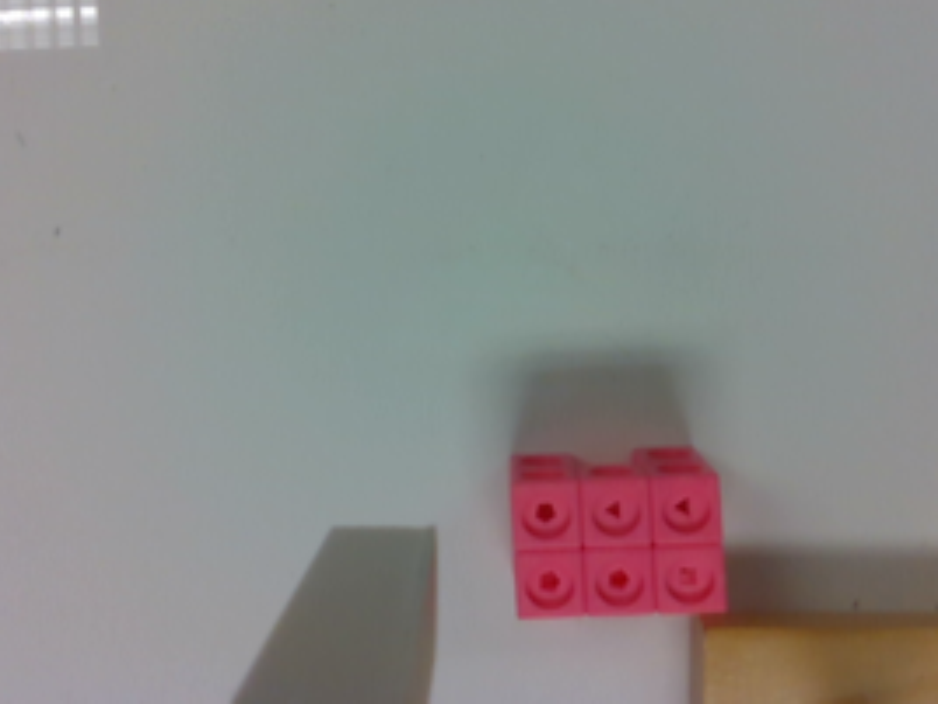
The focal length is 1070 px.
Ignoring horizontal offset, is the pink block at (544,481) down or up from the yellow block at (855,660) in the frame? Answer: up
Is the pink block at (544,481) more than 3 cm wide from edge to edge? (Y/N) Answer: N
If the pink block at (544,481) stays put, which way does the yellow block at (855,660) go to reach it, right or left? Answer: left
